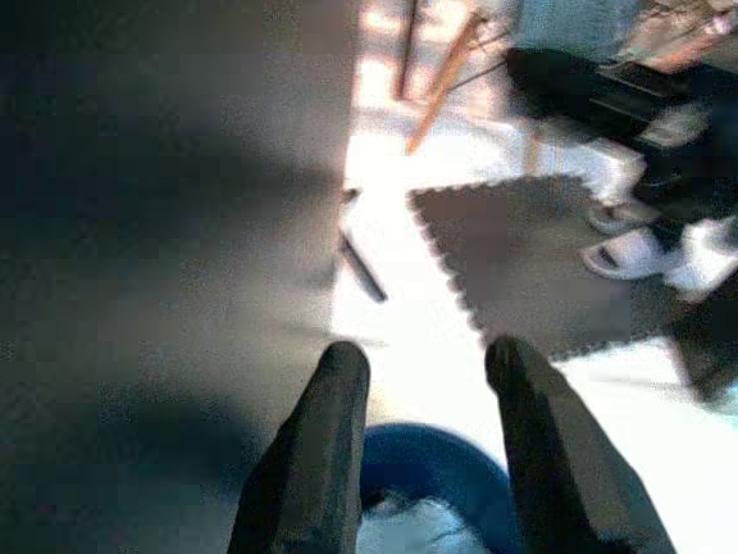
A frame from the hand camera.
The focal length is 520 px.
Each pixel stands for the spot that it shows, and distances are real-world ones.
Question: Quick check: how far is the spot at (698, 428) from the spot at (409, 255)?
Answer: Around 63.7 cm.

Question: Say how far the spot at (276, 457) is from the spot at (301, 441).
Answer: Around 0.4 cm.

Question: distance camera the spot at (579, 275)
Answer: Around 114.3 cm.

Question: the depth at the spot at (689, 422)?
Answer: Around 92.9 cm.

